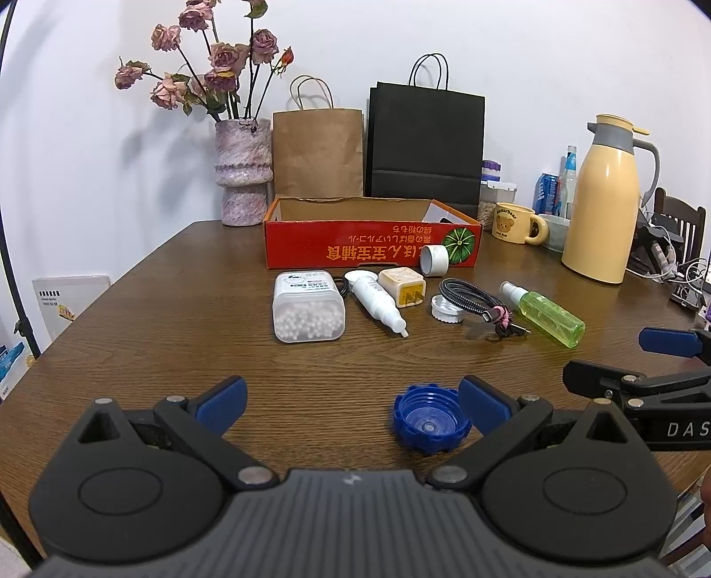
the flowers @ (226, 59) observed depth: 46 cm
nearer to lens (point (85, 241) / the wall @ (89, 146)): the wall @ (89, 146)
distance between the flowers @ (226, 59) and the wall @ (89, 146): 57 cm
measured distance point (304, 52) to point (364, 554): 88 cm
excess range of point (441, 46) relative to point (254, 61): 15 cm
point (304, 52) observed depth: 64 cm
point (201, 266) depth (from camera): 48 cm
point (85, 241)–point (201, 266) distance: 67 cm
